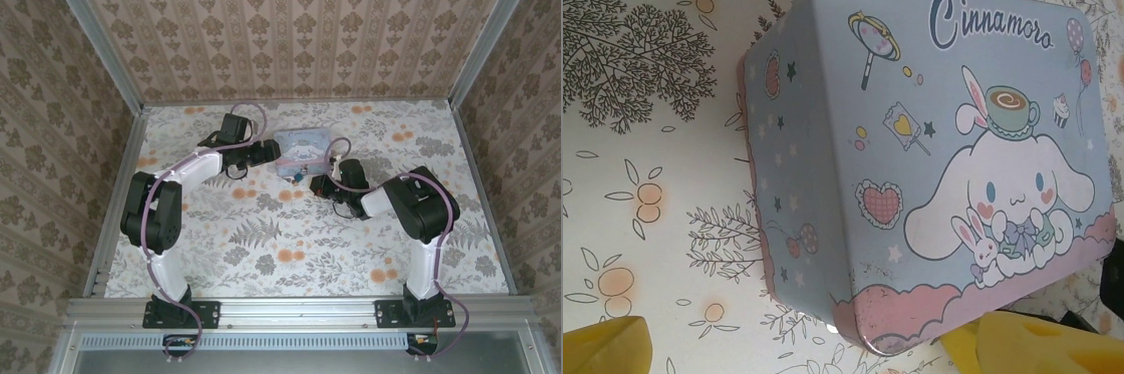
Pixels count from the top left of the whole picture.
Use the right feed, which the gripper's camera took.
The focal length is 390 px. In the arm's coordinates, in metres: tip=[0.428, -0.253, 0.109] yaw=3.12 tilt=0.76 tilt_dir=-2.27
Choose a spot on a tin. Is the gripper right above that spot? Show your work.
Tin: pixel (933, 149)
Going straight down, the gripper lands at: (706, 289)
Gap right in the image ≈ 0.058 m
Gap up in the image ≈ 0.052 m
Image right, in the arm's axes = (cos(yaw), sin(yaw)) = (cos(3.12), sin(3.12)) = (-1.000, 0.022)
Image up, in the arm's axes = (-sin(yaw), cos(yaw)) = (-0.022, -1.000)
Move = gap right × image right + gap up × image up = 0.058 × (-1.000, 0.022) + 0.052 × (-0.022, -1.000) = (-0.059, -0.051) m
Target = tip + move = (0.428, -0.253) + (-0.059, -0.051) = (0.369, -0.304) m
Length of the move = √((-0.059)² + (-0.051)²) = 0.078 m
Lined up (within 0.02 m)? 0.078 ≥ 0.02, so no
